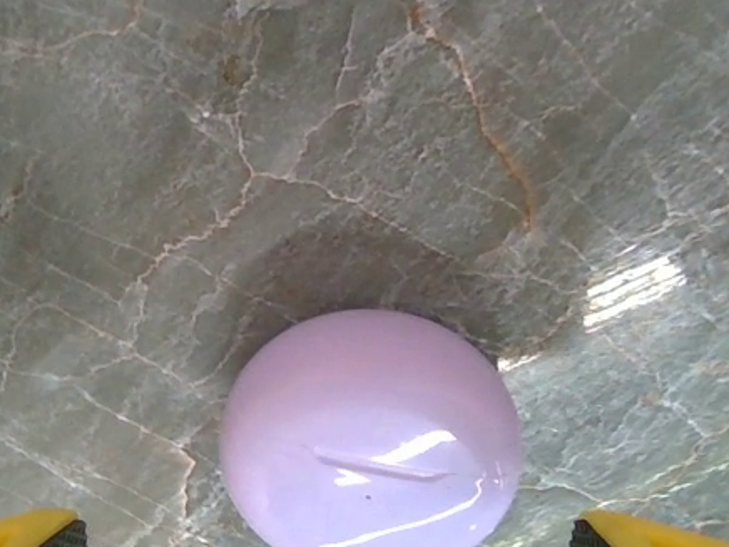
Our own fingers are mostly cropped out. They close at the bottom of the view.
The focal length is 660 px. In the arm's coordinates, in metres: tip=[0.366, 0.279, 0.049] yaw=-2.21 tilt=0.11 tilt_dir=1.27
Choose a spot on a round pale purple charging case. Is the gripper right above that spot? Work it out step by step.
Round pale purple charging case: at (372, 437)
Going straight down, the gripper lands at: (331, 502)
Error right in the picture ≈ 0.006 m
Error up in the picture ≈ 0.012 m
Picture right, in the arm's axes = (cos(yaw), sin(yaw)) = (cos(-2.21), sin(-2.21)) = (-0.597, -0.803)
Picture up, in the arm's axes = (-sin(yaw), cos(yaw)) = (0.803, -0.597)
Move = error right × picture right + error up × picture up = 0.006 × (-0.597, -0.803) + 0.012 × (0.803, -0.597) = (0.006, -0.012) m
Goal = tip + move = (0.366, 0.279) + (0.006, -0.012) = (0.372, 0.267) m
Distance to move = √(0.006² + (-0.012)²) = 0.013 m
Lined up (within 0.02 m)? 0.013 < 0.02, so yes
